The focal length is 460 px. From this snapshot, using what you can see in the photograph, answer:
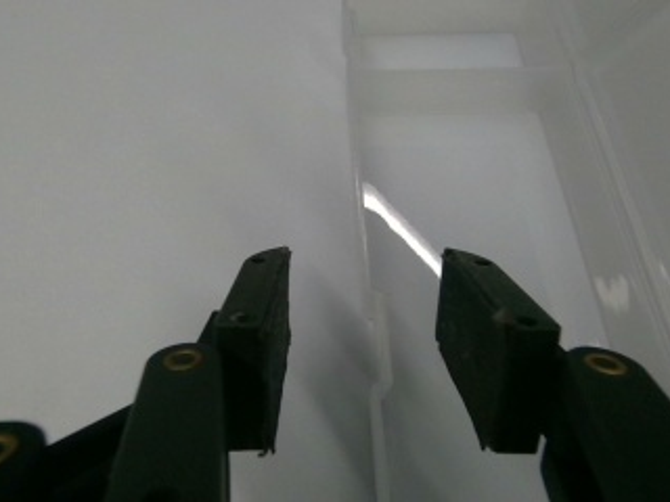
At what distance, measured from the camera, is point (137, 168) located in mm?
154

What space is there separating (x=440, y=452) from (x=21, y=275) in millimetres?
132

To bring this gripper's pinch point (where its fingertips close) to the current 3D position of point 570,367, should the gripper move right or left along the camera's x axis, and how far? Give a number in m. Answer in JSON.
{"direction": "right", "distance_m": 0.030}

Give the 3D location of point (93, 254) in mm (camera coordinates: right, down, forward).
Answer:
(-76, 1, 139)

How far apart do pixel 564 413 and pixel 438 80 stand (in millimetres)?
138

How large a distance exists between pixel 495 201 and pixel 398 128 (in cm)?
4.2

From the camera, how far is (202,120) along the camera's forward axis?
164 millimetres

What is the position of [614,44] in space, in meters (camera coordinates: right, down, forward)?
(0.112, -0.083, 0.185)

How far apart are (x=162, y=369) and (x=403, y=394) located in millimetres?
77

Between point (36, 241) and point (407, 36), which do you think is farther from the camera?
point (407, 36)

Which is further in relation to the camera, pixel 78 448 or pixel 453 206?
pixel 453 206

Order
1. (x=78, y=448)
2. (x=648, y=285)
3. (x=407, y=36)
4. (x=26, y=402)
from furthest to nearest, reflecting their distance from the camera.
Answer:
1. (x=407, y=36)
2. (x=648, y=285)
3. (x=26, y=402)
4. (x=78, y=448)

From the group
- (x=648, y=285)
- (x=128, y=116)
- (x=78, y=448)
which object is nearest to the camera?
(x=78, y=448)

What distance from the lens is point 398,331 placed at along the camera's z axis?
5.19 inches

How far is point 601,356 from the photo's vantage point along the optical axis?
71 millimetres

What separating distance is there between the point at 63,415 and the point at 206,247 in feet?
0.197

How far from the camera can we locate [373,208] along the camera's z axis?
0.149m

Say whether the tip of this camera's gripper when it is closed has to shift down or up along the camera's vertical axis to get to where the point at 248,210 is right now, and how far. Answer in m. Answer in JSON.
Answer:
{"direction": "up", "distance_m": 0.020}

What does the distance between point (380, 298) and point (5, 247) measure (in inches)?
4.67

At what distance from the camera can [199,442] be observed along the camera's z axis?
5.2cm

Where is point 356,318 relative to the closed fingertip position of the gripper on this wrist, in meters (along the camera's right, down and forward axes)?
(0.001, 0.013, 0.021)

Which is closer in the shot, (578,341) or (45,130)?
(578,341)

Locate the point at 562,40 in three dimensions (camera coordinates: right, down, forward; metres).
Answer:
(0.091, -0.085, 0.185)

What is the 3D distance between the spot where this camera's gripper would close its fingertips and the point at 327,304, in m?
0.025

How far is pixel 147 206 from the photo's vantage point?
148 mm

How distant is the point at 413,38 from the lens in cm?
18.4

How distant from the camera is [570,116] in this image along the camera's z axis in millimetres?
168
